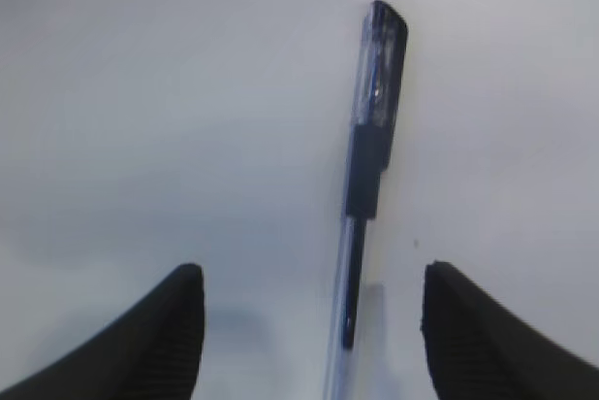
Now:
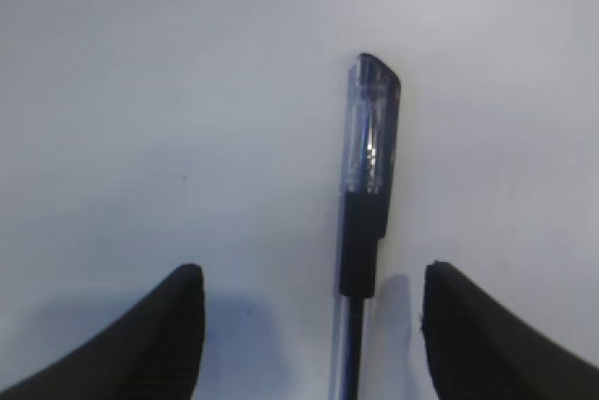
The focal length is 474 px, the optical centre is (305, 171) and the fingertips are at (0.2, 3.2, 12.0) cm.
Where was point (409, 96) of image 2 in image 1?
[416, 47]
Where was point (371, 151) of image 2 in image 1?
[379, 89]
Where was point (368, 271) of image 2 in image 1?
[372, 198]
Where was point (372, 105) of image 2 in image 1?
[382, 47]
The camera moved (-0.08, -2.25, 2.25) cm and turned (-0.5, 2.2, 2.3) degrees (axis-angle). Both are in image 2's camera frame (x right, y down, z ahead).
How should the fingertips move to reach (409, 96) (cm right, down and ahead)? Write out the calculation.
Same point in image 1: (416, 47)
Lens distortion: small
Without the rotation = (416, 47) rotated by (0.5, -2.2, -2.3) degrees = (392, 40)
Parallax in y = 40 - 96 = -56 px
Pixels from centre = 40 - 171 = -131 px
Depth = (focal length * move down - pixels from centre * move ahead) / parallax = (474 * (-2.25) - (-131) * 2.25) / (-56) = (-1066.5 - (-294.75)) / (-56) = -771.75 / (-56) = 13.8 cm
Right of the camera = (x - centre x) * depth / focal length = (409 - 305) * 13.8 / 474 = 3.0 cm
Down from the camera = (y - centre y) * depth / focal length = (96 - 171) * 13.8 / 474 = -2.2 cm
From the fingertips = (right, down, depth) - fingertips = (3.0, -2.2, 13.8) - (0.2, 3.2, 12.0) = (2.8, -5.4, 1.8) cm
Is that point where the fingertips would close? no
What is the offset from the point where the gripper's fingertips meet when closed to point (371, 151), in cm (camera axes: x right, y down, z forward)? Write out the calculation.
Same point in image 1: (379, 89)
Lens distortion: small
Without the rotation = (379, 89) rotated by (0.5, -2.2, -2.3) degrees = (357, 83)
Parallax in y = 83 - 151 = -68 px
Pixels from centre = 83 - 171 = -88 px
Depth = (focal length * move down - pixels from centre * move ahead) / parallax = (474 * (-2.25) - (-88) * 2.25) / (-68) = (-1066.5 - (-198)) / (-68) = -868.5 / (-68) = 12.8 cm
Right of the camera = (x - centre x) * depth / focal length = (371 - 305) * 12.8 / 474 = 1.8 cm
Down from the camera = (y - centre y) * depth / focal length = (151 - 171) * 12.8 / 474 = -0.5 cm
From the fingertips = (right, down, depth) - fingertips = (1.8, -0.5, 12.8) - (0.2, 3.2, 12.0) = (1.6, -3.7, 0.8) cm
Is that point where the fingertips would close? no
